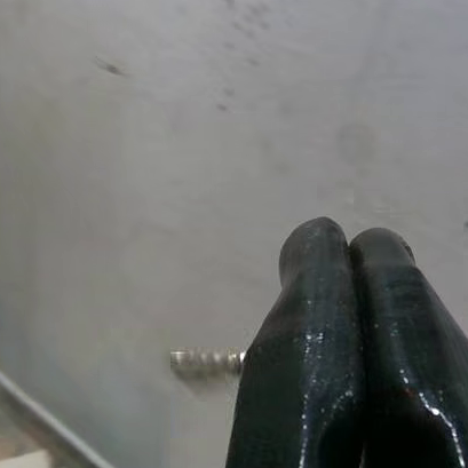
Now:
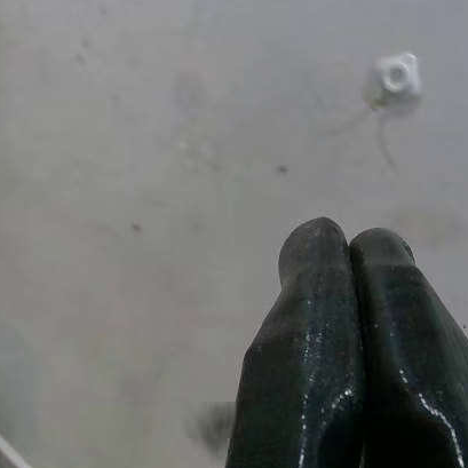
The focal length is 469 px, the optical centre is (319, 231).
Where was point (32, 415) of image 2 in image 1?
[164, 460]
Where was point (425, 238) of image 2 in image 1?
out of view
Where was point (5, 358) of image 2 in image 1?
[133, 404]
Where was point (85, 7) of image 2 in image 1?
[229, 56]
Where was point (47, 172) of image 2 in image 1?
[179, 220]
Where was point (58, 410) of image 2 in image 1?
[194, 456]
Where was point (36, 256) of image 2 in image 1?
[168, 304]
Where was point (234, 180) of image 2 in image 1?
[410, 236]
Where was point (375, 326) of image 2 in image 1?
on the gripper
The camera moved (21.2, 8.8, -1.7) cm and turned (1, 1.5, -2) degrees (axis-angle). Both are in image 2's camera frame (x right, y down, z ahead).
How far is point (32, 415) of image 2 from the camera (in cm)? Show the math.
Same point in image 1: (164, 460)
Lens distortion: small
With the camera's turn undone = (164, 460) rotated by (-1, -1.5, 2) degrees = (141, 467)
Disparity in x = 141 - 32 = 109 px
Pixels from centre = 141 - 319 = -178 px
Depth = (focal length · move right - pixels from centre · move ahead) / disparity = (469 · 21.2 - (-178) · (-1.7)) / 109 = (9942.8 - 302.6) / 109 = 9640.2 / 109 = 88.4 cm
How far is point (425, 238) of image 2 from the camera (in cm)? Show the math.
Same point in image 1: out of view, so can't triangulate
Estimated depth ≈ 52.1 cm
